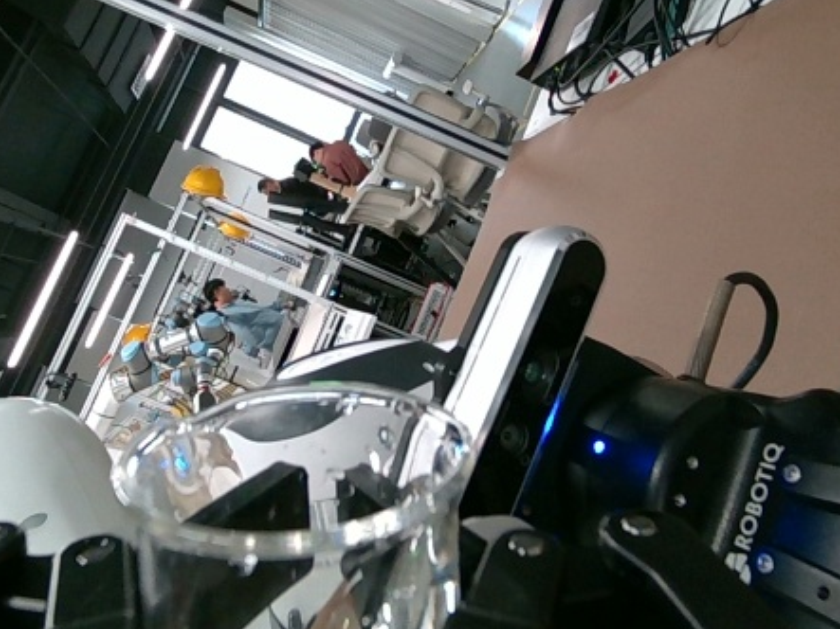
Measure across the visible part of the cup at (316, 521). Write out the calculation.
Physical size: about 4.5 cm
Endpoints: (139, 521), (457, 521)
Apparent size = 457 - 139 = 318 px
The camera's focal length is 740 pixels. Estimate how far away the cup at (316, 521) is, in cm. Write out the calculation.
Depth = focal length * physical size / apparent size = 740 * 4.5 / 318 = 10.5 cm
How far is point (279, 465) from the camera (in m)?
0.131
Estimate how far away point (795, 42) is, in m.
0.620
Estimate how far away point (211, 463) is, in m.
0.133
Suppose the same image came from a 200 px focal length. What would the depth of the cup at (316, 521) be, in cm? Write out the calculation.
Depth = focal length * physical size / apparent size = 200 * 4.5 / 318 = 2.8 cm
